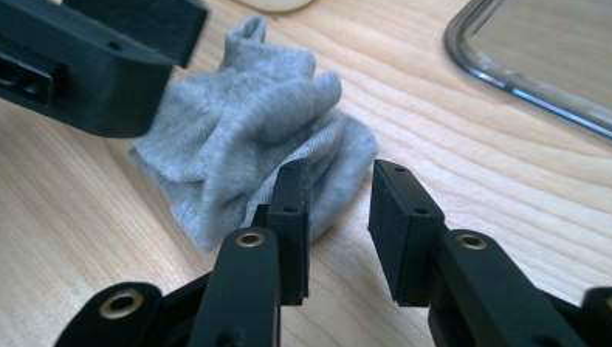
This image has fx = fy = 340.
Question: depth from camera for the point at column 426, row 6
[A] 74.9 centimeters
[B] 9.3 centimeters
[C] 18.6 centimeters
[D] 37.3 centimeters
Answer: C

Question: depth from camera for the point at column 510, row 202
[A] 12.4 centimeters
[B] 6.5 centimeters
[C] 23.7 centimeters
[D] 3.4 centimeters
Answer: A

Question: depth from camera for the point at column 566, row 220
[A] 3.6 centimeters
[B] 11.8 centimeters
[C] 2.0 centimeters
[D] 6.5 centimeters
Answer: B

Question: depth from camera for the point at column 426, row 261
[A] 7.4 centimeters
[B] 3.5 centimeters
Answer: A

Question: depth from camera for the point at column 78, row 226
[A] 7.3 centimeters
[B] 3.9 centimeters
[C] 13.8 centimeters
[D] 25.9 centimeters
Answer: C

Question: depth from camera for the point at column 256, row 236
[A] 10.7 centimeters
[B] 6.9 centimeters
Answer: B

